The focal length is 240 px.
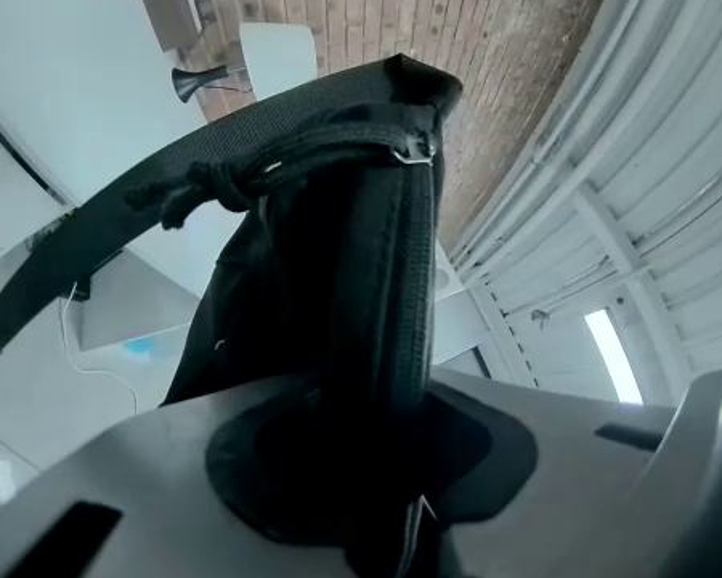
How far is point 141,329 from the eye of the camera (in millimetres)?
649

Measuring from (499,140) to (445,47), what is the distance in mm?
815

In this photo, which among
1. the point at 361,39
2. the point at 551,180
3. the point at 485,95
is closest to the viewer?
the point at 361,39

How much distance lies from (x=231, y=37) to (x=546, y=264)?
270.9 centimetres

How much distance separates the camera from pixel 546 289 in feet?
6.895

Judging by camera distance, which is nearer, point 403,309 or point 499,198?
point 403,309

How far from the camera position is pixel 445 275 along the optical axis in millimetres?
1761

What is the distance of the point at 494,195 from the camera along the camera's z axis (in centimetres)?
180.8

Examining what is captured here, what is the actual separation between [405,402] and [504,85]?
141.1 centimetres

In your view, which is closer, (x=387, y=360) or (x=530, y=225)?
(x=387, y=360)

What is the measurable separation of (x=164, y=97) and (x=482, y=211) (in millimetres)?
2343

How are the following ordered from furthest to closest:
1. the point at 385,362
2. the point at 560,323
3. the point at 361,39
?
1. the point at 560,323
2. the point at 361,39
3. the point at 385,362

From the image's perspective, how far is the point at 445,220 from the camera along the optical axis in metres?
1.981

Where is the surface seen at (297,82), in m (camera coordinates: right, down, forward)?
(-0.165, -0.519, 0.470)

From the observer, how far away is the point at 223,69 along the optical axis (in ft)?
1.349

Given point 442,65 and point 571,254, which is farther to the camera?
point 571,254

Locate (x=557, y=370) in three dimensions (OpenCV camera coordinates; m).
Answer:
(2.115, 0.962, 2.231)

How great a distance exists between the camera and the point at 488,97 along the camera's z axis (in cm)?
86.3

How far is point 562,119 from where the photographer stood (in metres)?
0.950

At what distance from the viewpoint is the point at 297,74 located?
44.7 cm

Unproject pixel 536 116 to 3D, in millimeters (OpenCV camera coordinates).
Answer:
(1106, -1019, 1064)

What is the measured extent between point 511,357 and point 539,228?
1613mm

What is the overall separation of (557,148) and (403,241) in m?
1.793
